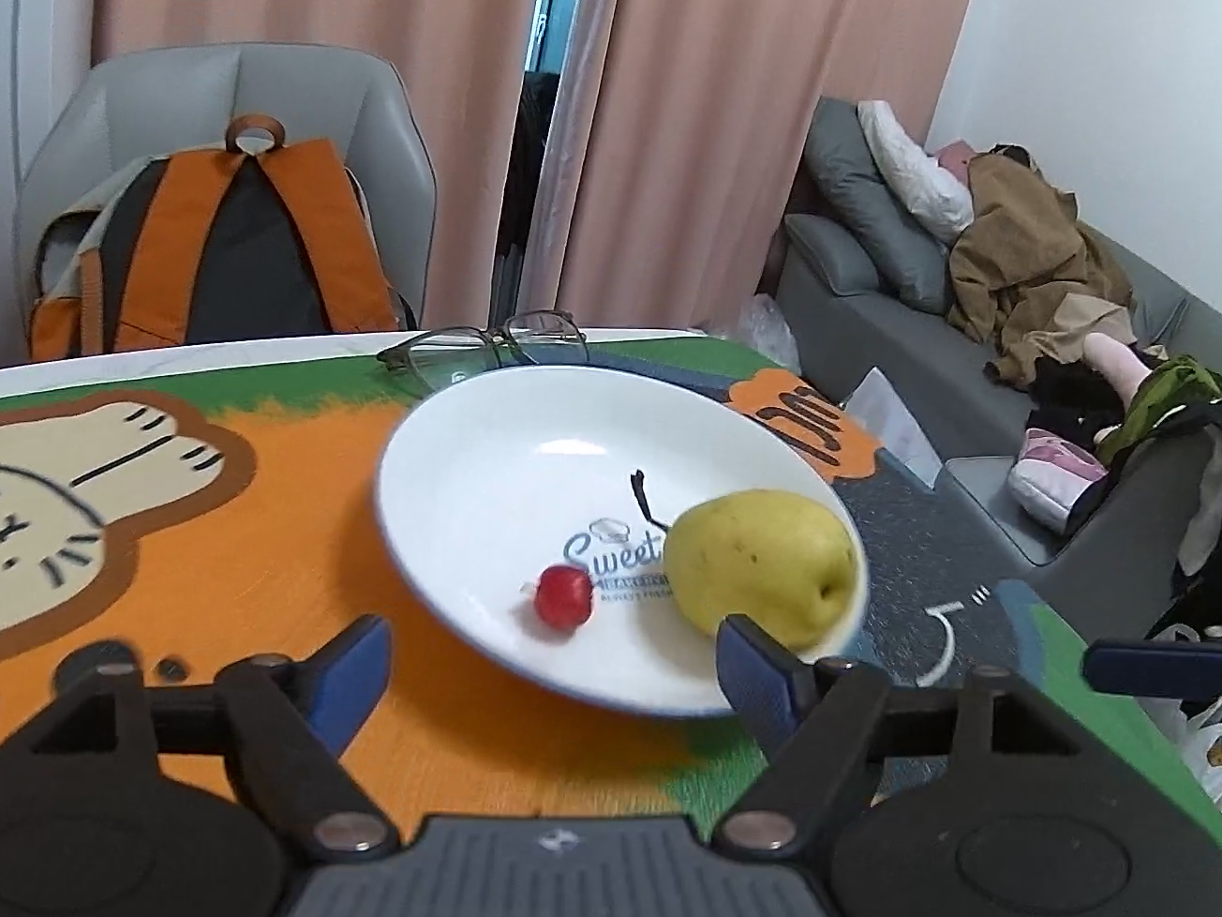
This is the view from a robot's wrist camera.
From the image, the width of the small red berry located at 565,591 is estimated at 2.1 cm.
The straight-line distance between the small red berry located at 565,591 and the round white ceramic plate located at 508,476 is 8.0 cm.
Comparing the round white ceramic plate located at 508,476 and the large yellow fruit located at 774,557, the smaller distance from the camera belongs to the large yellow fruit.
